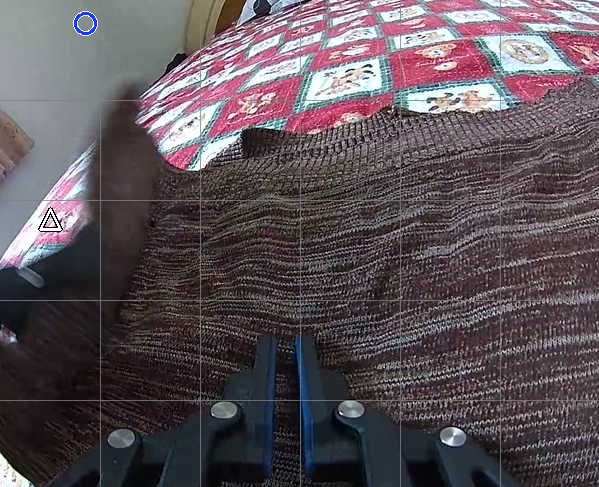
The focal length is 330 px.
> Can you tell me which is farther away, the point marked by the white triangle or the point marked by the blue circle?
Checking the point marked by the white triangle against the point marked by the blue circle, the farther from the camera turns out to be the point marked by the blue circle.
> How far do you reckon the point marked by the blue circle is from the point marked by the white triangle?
The direct distance between the point marked by the blue circle and the point marked by the white triangle works out to 177.3 centimeters.
